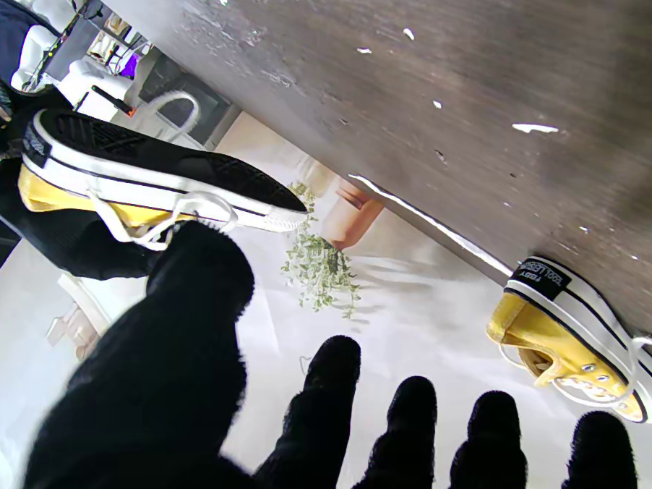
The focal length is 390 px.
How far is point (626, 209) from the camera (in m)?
0.14
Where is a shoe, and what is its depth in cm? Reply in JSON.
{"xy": [556, 324], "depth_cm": 24.7}
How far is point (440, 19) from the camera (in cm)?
11.6
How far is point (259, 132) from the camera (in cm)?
74.9
